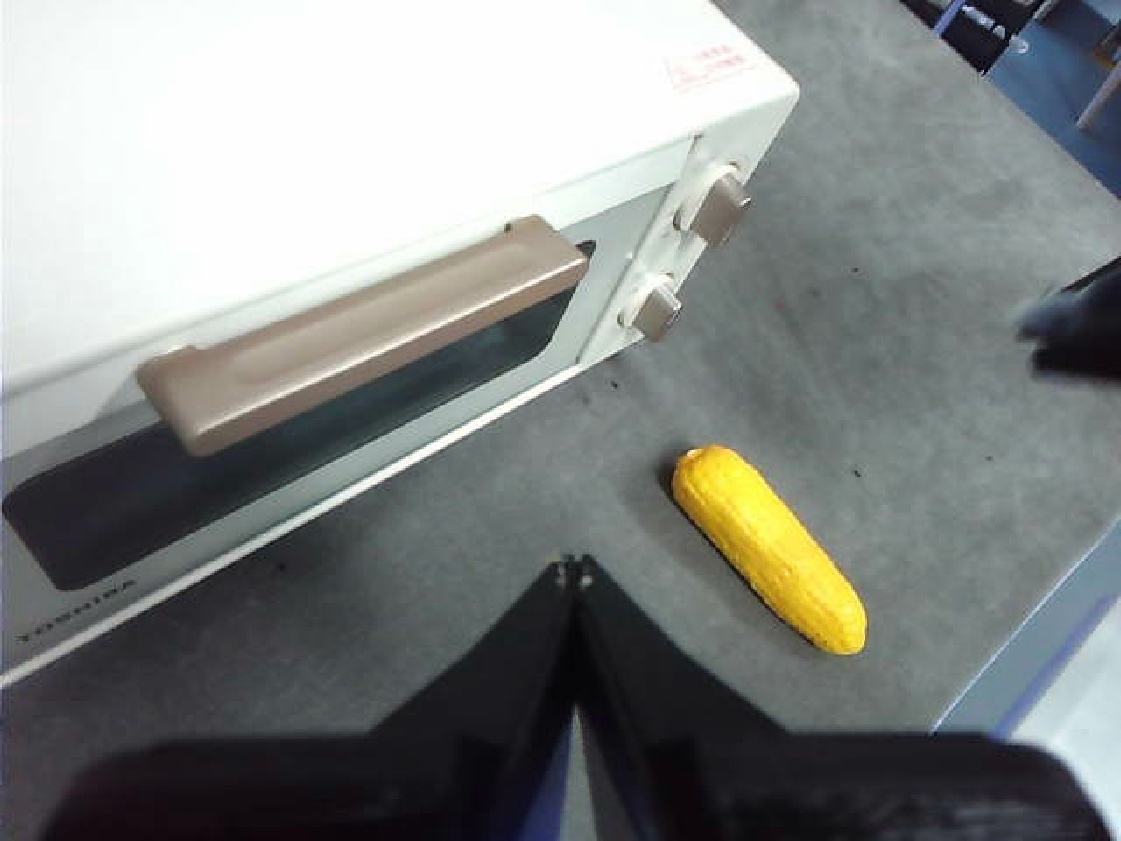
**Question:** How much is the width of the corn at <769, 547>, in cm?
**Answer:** roughly 4.5 cm

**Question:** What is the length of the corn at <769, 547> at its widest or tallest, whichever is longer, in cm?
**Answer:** roughly 14.1 cm

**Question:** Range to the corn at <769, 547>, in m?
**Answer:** roughly 0.429 m

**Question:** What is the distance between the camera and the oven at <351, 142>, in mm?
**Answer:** roughly 248 mm

